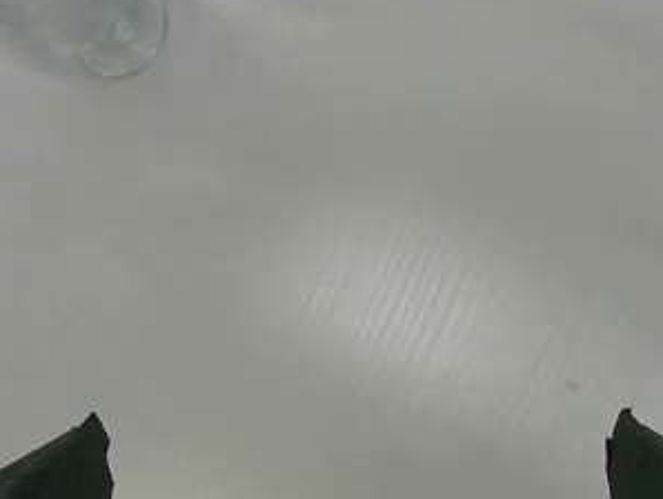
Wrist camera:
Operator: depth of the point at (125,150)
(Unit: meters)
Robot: Approx. 0.482 meters
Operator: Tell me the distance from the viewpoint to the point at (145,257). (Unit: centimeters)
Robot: Approx. 46.3 centimeters
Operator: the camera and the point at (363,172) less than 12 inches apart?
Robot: Nope
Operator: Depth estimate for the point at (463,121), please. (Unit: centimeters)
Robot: Approx. 42.8 centimeters
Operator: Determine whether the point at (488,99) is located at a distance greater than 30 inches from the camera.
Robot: Nope
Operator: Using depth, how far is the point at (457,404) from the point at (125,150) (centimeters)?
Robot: Approx. 22.5 centimeters
